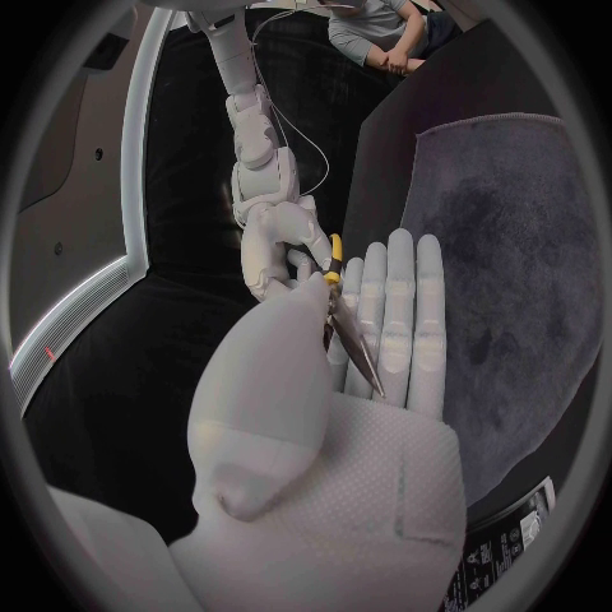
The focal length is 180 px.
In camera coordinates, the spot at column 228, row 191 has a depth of 42.3 in.
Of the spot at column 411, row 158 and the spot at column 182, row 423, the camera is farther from the spot at column 182, row 423.
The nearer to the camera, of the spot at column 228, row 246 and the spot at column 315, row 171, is the spot at column 315, row 171.
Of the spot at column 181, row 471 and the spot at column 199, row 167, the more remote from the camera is the spot at column 199, row 167.
